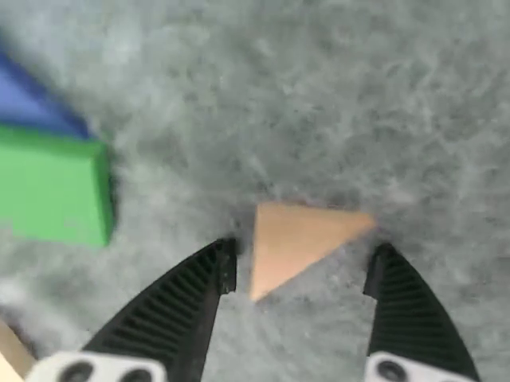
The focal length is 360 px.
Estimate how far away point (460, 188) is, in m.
0.111
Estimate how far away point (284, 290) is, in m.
0.127
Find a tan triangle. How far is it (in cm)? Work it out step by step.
Pixel: (295, 235)
Edges: (277, 203), (314, 262)
Apparent size = √((314 − 277)² + (262 − 203)²) = 70 px
Real size ≈ 2.3 cm
Distance from the camera = focal length × real size ÷ apparent size = 360 × 2.3 ÷ 70 = 11.8 cm
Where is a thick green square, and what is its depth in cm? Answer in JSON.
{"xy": [53, 177], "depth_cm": 10.0}
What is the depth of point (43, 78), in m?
0.106
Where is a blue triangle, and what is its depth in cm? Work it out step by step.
Pixel: (27, 105)
Edges: (16, 125), (46, 90)
Apparent size = √((46 − 16)² + (125 − 90)²) = 46 px
Real size ≈ 1.3 cm
Distance from the camera = focal length × real size ÷ apparent size = 360 × 1.3 ÷ 46 = 10.2 cm
